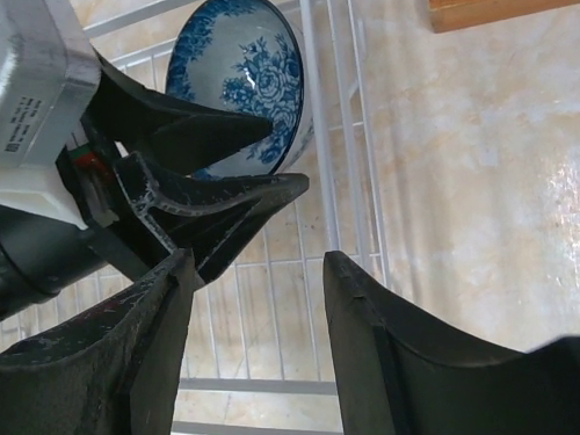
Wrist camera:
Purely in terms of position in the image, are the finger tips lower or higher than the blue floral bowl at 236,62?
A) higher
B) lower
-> B)
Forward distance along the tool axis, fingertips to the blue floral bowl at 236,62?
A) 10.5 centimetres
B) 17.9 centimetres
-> B)
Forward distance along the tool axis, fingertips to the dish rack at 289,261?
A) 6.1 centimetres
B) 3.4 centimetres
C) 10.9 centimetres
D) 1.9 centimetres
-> C)
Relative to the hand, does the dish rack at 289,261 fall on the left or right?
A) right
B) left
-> A)
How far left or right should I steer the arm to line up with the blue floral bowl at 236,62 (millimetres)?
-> Left 18 millimetres.
